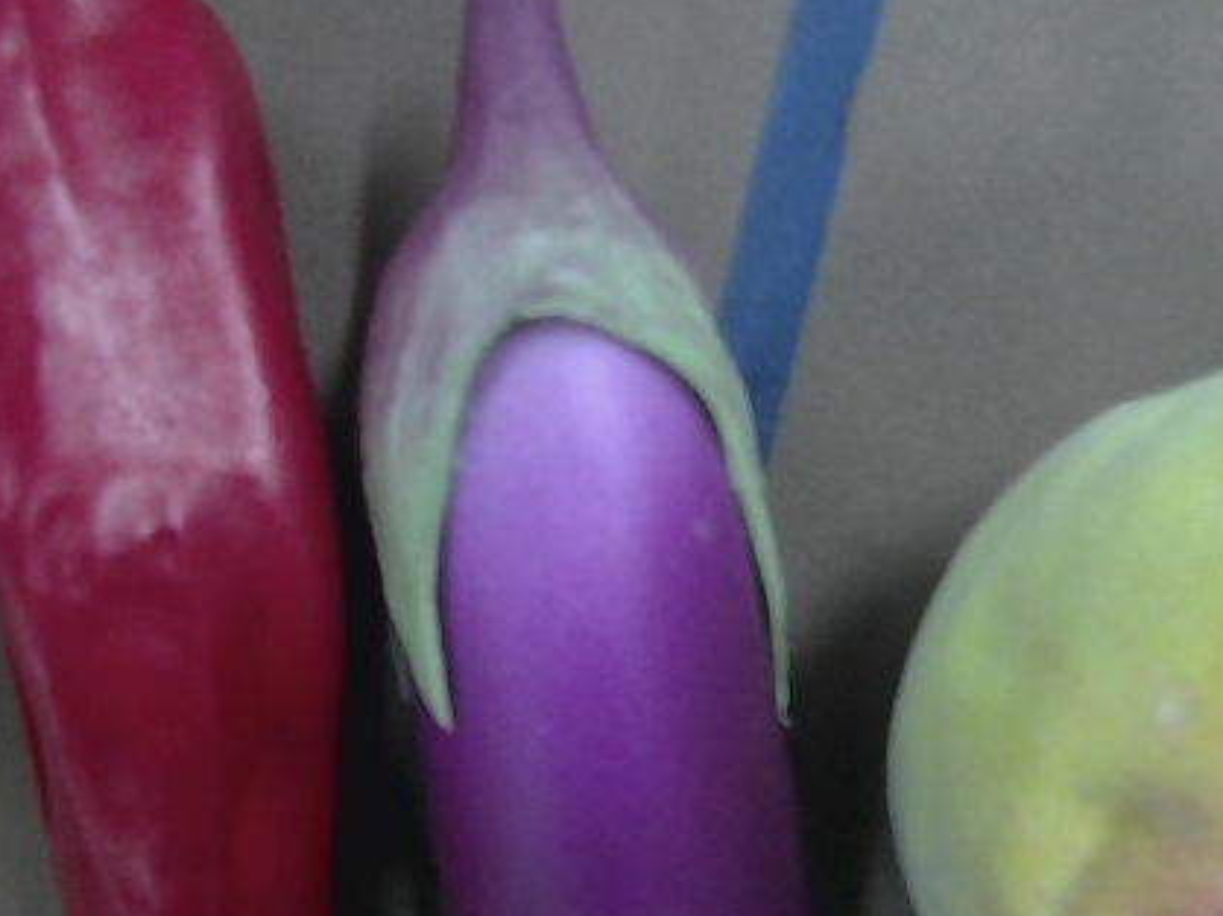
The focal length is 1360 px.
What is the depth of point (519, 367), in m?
0.12
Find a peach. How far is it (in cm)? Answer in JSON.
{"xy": [1203, 738], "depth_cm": 9.7}
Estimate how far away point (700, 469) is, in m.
0.12
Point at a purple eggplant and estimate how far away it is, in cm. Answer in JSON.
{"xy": [560, 452], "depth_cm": 11.5}
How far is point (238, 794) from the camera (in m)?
0.13
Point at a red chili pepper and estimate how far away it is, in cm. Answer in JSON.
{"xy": [21, 115], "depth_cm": 12.0}
